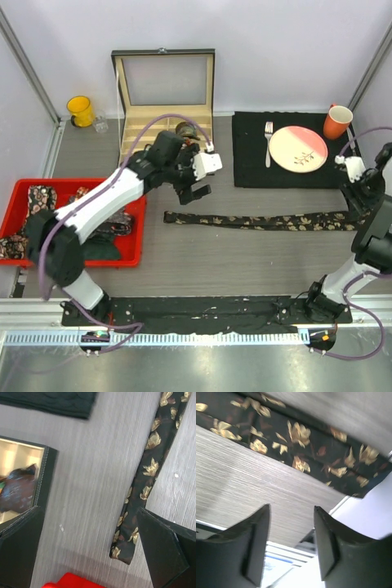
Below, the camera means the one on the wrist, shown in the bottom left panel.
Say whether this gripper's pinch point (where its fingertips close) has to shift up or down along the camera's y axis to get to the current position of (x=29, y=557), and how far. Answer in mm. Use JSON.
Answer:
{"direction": "down", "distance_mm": 29}

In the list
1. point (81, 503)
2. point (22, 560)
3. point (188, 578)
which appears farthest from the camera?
point (81, 503)

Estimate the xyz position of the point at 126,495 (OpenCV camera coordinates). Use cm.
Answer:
(5.3, 1.0, 29.8)

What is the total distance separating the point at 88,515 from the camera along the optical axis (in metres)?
0.32

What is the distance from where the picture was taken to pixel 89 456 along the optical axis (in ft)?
1.02

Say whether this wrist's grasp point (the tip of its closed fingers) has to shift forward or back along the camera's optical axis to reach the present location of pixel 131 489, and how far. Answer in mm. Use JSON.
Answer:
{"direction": "forward", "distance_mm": 138}

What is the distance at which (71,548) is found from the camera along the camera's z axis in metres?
0.33

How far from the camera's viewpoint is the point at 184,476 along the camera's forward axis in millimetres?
275

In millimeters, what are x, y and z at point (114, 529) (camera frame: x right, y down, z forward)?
(31, 76, 305)

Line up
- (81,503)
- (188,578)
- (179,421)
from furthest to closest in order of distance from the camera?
1. (81,503)
2. (179,421)
3. (188,578)

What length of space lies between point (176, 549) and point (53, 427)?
318 mm

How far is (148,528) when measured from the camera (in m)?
0.12

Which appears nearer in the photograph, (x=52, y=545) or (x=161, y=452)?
(x=161, y=452)

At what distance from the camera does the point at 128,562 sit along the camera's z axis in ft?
0.88

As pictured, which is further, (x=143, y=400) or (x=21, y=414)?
(x=21, y=414)

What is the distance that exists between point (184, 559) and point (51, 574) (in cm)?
33.4

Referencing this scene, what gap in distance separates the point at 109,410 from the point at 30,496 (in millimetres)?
214

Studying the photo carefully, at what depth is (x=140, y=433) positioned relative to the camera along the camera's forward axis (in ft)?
0.94

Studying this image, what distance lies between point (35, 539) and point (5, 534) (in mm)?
45

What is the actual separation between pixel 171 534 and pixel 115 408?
27.3cm

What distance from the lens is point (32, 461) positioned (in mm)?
327

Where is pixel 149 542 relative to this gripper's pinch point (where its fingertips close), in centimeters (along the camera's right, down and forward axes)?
(4.5, 1.9, -3.3)

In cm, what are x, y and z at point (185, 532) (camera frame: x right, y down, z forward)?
(4.6, 2.3, 8.5)

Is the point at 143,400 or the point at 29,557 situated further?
the point at 143,400

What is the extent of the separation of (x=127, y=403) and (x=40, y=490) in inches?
8.91

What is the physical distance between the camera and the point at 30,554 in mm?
114

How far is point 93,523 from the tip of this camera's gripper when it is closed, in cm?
17.1
